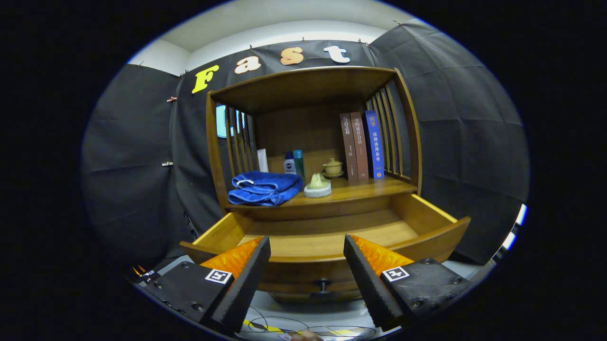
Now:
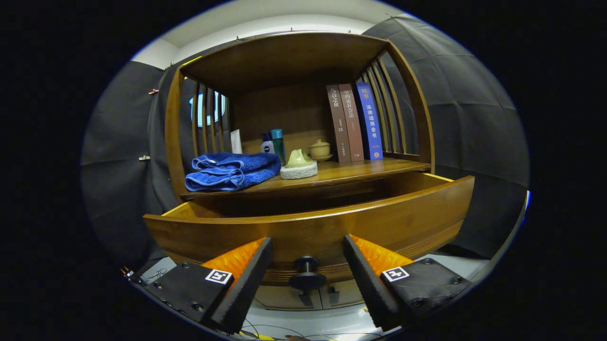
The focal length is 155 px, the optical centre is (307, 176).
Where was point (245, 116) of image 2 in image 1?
[268, 133]
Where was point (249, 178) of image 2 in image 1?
[283, 197]
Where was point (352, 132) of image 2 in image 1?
[359, 156]
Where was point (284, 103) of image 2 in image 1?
[303, 124]
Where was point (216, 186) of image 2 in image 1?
[257, 202]
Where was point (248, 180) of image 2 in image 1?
[282, 198]
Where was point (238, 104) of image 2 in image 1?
[261, 123]
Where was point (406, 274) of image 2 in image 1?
on the gripper
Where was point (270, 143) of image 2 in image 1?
[291, 161]
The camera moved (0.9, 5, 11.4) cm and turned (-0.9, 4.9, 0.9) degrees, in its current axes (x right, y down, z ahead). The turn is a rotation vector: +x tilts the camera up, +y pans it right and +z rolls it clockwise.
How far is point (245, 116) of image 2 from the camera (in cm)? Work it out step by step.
Match in image 1: (268, 133)
Lens distortion: too large to triangulate
Depth ≈ 55.2 cm
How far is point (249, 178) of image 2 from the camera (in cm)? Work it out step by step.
Match in image 1: (283, 197)
Lens distortion: small
Without the rotation = (283, 197) rotated by (0.9, -4.9, -0.9) degrees = (270, 195)
Shift in x = 270 − 249 = 21 px
Pixels from centre = 270 − 307 = -37 px
Depth = (focal length × move right − pixels from centre × move ahead) ÷ shift = (155 × 0.9 − (-37) × 11.4) ÷ 21 = (139.5 − (-421.8)) ÷ 21 = 561.3 ÷ 21 = 26.7 cm
